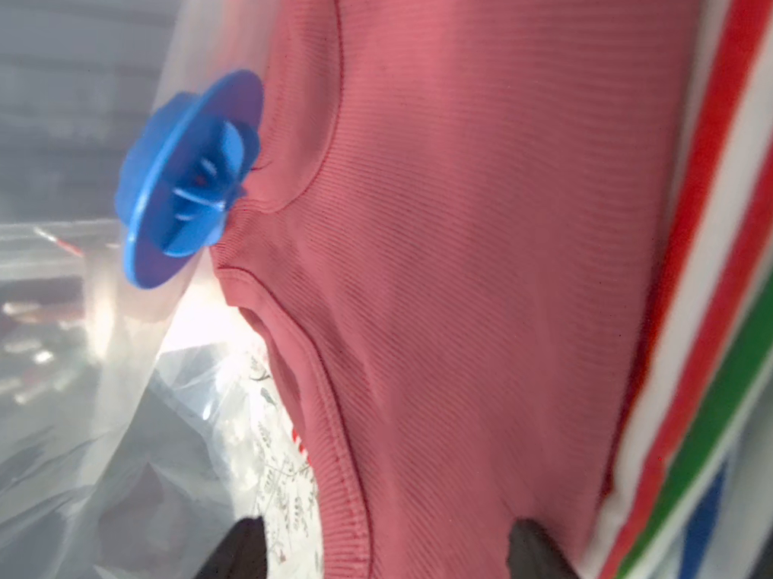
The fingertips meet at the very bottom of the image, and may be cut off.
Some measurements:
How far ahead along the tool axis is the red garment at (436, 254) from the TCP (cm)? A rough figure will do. 5
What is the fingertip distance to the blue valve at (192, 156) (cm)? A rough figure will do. 8
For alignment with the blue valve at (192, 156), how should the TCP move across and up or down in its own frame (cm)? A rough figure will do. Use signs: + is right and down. (-4, -6)
